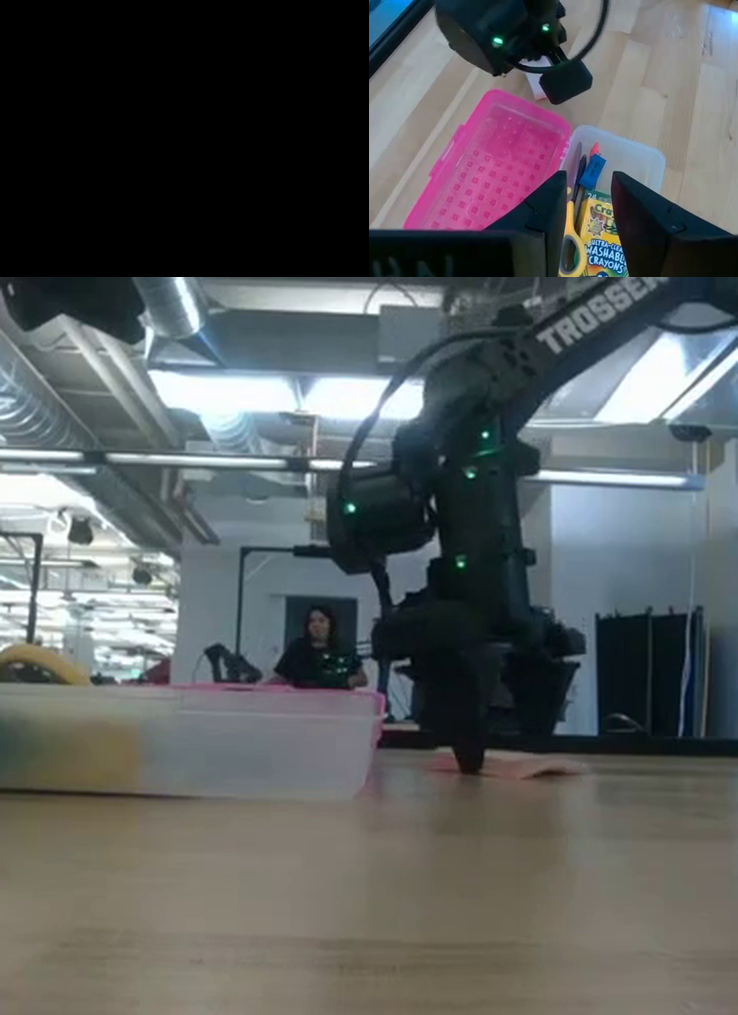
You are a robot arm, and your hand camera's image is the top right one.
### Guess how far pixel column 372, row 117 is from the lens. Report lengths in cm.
It's about 39.4 cm away.

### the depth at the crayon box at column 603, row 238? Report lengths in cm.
It's roughly 28.2 cm from the lens.

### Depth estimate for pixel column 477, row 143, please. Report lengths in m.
Depth: 0.355 m.

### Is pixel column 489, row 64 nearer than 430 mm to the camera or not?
Yes

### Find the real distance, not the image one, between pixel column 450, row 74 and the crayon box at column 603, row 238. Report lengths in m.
Looks like 0.356 m.

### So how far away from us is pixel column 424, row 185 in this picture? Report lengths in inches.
Its depth is about 13.7 in.

